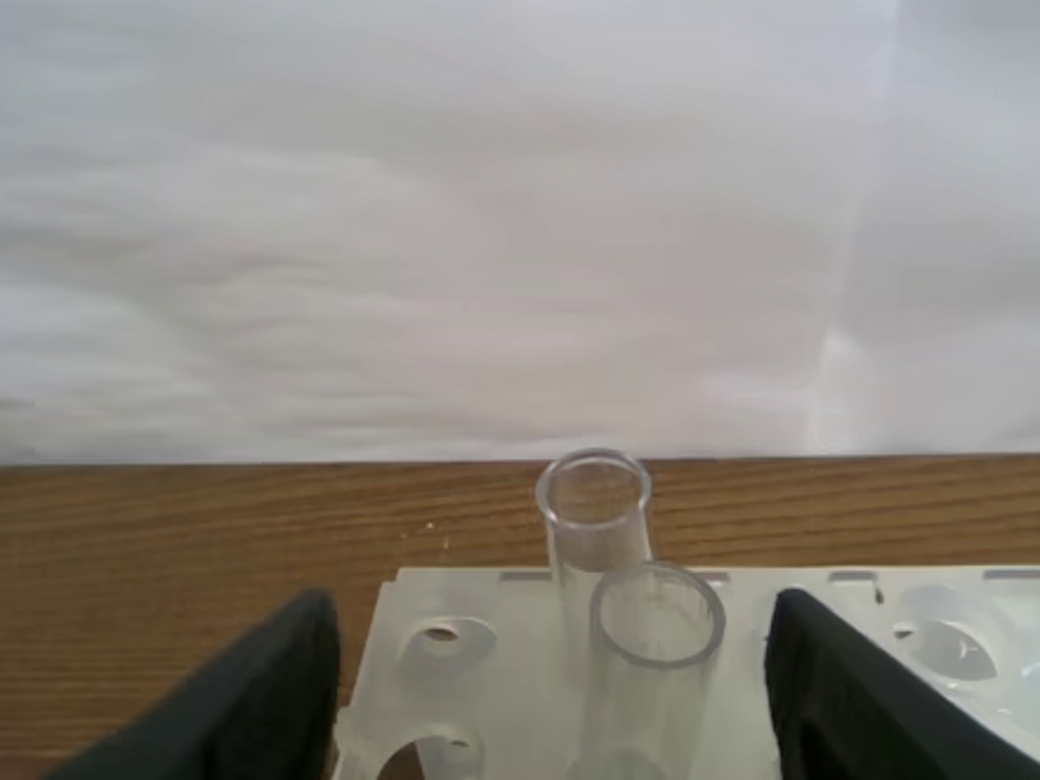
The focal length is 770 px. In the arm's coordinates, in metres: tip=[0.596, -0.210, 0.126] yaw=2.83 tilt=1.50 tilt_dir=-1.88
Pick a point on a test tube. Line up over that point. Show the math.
Test tube: at (656, 625)
Where the gripper would land: below the picture
Offset right in the picture ≈ 0.016 m
Offset up in the picture ≈ 0.036 m
Picture right, in the arm's axes = (cos(yaw), sin(yaw)) = (cos(2.83), sin(2.83)) = (-0.952, 0.307)
Picture up, in the arm's axes = (-sin(yaw), cos(yaw)) = (-0.307, -0.952)
Move = offset right * picture right + offset up * picture up = 0.016 * (-0.952, 0.307) + 0.036 * (-0.307, -0.952) = (-0.026, -0.029) m
New position = tip + move = (0.596, -0.210) + (-0.026, -0.029) = (0.570, -0.239) m
Length of the move = sqrt((-0.026)^2 + (-0.029)^2) = 0.039 m
Lined up before the move (within 0.02 m)? 0.039 >= 0.02, so no
